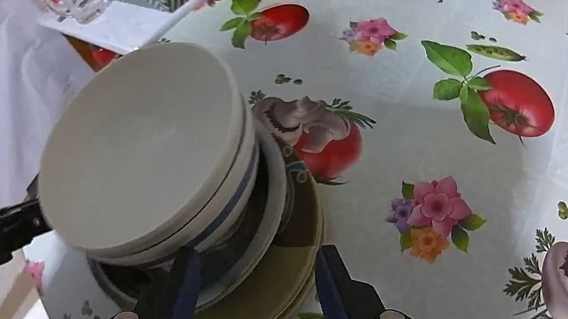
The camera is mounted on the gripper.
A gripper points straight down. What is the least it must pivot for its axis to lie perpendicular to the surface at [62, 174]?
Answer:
About 28°.
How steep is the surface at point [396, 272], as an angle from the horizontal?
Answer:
About 0°.
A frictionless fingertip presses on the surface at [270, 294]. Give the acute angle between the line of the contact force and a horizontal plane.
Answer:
About 87°.
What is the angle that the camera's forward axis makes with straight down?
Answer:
About 36°.
